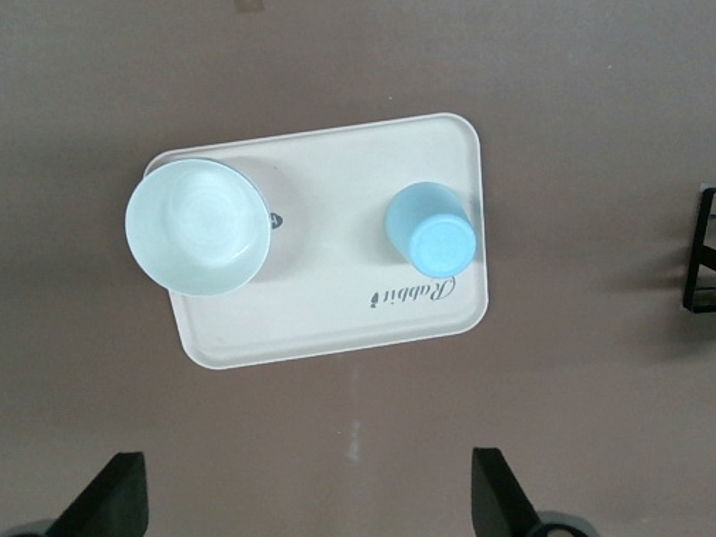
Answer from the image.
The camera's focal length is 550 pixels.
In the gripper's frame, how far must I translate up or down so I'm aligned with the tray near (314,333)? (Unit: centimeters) Move 5.5 cm down.
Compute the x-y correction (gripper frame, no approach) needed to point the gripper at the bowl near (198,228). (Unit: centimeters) It's 12.6 cm to the left and 5.4 cm up in the gripper's frame.
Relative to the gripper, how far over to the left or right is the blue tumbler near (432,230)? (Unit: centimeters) 7.9 cm to the right.
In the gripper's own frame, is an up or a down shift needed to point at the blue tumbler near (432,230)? Shift up.
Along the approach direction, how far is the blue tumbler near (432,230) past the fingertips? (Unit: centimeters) Approximately 28.5 cm.
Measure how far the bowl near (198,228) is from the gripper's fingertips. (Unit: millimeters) 369 mm.
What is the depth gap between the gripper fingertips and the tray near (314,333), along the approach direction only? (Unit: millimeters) 392 mm from the fingertips.
